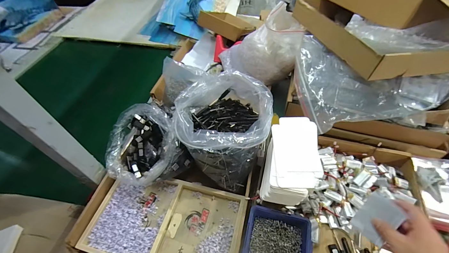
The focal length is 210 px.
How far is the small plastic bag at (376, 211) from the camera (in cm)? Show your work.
Endpoints: (393, 200), (361, 235)
Physical span ≈ 7.7 cm
Span in the image = √((393 - 361)² + (235 - 200)²) = 47 px
Distance = focal length · physical span / span in the image = 210 · 7.7 / 47 = 34.4 cm
